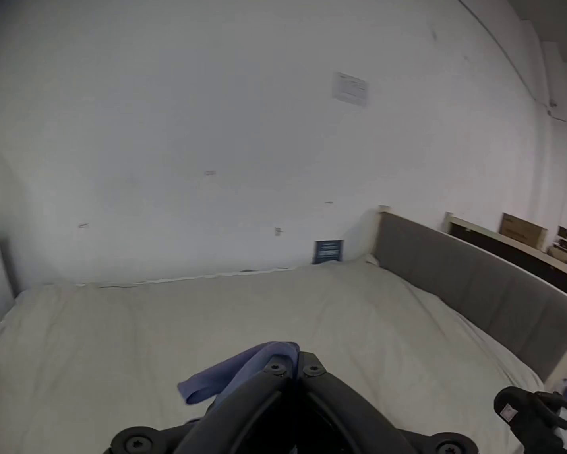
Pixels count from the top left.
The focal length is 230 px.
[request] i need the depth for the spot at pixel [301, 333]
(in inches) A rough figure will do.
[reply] 26 in
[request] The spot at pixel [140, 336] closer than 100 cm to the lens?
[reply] yes
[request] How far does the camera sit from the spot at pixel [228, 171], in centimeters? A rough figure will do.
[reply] 99 cm
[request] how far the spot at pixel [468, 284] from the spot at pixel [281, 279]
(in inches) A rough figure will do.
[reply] 32 in
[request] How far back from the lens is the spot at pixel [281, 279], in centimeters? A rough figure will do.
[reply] 102 cm
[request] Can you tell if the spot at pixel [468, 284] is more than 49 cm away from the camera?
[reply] yes
